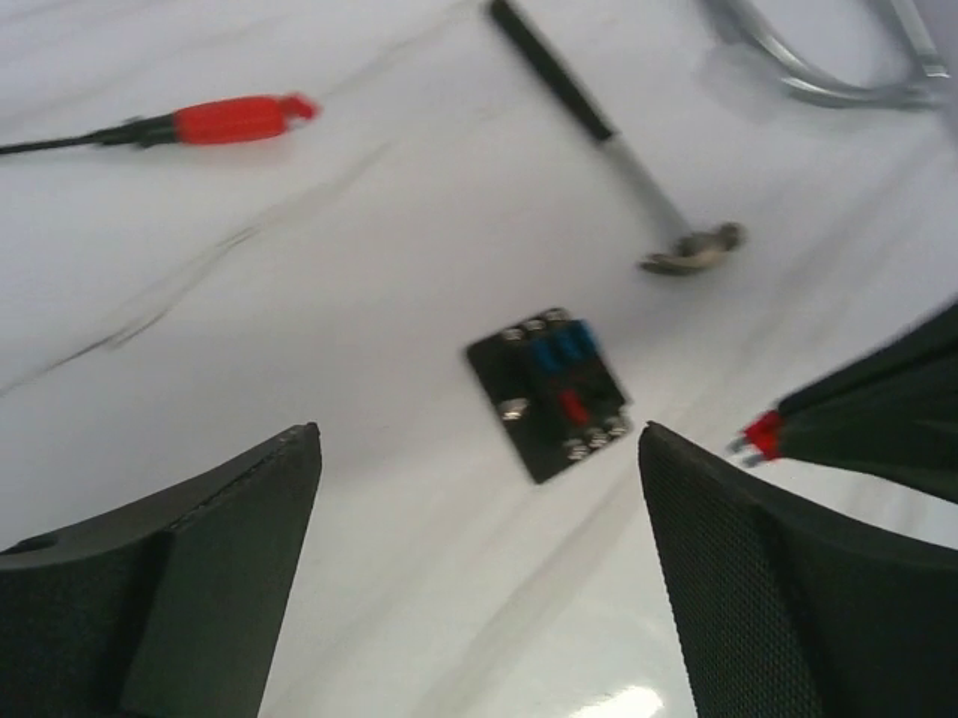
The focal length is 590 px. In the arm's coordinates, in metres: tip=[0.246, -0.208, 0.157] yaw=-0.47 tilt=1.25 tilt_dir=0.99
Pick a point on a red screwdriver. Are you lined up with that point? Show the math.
Red screwdriver: at (261, 115)
Going straight down, the gripper lands at: (372, 503)
Error right in the picture ≈ -0.076 m
Error up in the picture ≈ 0.204 m
Picture right, in the arm's axes = (cos(yaw), sin(yaw)) = (cos(-0.47), sin(-0.47)) = (0.892, -0.453)
Picture up, in the arm's axes = (-sin(yaw), cos(yaw)) = (0.453, 0.892)
Move = error right · picture right + error up · picture up = -0.076 · (0.892, -0.453) + 0.204 · (0.453, 0.892) = (0.025, 0.216) m
Target = tip + move = (0.246, -0.208) + (0.025, 0.216) = (0.271, 0.008) m
Length of the move = √(0.025² + 0.216²) = 0.217 m
Lined up (within 0.02 m)? 0.217 ≥ 0.02, so no
